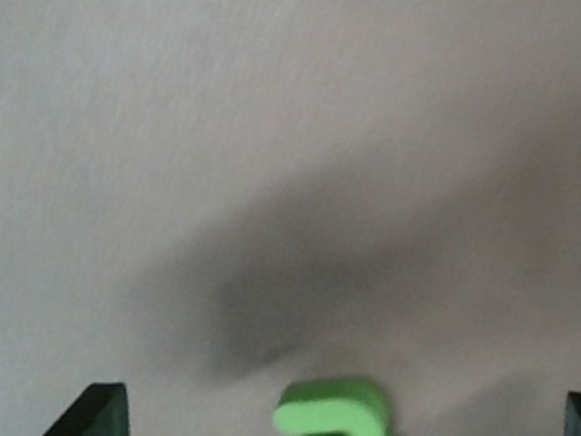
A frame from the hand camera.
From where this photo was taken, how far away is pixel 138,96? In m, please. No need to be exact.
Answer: I'd say 0.16m.
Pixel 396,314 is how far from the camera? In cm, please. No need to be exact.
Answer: Maybe 17cm.
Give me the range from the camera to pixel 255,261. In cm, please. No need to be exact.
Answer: Approximately 17cm.
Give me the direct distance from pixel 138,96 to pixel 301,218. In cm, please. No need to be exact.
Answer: Close to 4cm.
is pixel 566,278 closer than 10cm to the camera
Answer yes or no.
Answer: no
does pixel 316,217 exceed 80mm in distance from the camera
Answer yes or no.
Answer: yes
